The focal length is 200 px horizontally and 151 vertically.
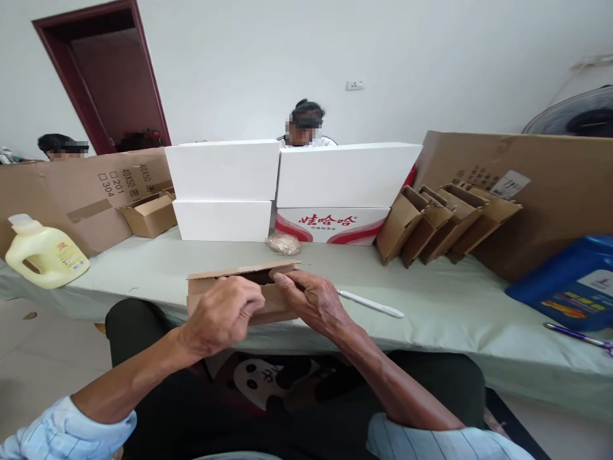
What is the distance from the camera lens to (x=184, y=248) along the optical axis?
2.155 ft

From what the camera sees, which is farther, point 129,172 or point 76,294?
point 129,172

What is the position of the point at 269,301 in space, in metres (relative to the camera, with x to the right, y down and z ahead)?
(-0.058, 0.152, 0.328)

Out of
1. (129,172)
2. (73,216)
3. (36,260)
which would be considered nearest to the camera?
(36,260)

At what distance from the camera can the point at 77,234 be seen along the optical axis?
17.15 inches

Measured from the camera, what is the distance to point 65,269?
0.375 meters

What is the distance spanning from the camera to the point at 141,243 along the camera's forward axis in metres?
0.629

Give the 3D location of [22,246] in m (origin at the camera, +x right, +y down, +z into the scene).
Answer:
(-0.682, 0.056, 0.276)

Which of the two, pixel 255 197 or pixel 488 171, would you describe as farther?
pixel 488 171

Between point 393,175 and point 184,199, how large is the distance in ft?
2.069

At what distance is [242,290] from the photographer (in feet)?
0.729

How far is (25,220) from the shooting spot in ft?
0.921

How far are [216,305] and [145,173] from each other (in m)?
0.852

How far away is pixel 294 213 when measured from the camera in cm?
73.9

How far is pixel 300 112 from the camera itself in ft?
3.986

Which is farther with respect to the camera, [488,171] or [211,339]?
[488,171]

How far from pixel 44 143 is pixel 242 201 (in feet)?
4.048

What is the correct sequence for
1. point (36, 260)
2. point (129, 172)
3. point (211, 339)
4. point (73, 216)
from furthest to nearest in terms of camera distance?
point (129, 172), point (73, 216), point (36, 260), point (211, 339)

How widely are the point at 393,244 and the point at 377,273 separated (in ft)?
0.409

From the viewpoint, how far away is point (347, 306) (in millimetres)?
581

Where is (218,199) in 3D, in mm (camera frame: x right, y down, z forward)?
(-284, -141, 633)

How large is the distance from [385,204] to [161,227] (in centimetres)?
81.7

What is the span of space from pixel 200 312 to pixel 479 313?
0.677 metres
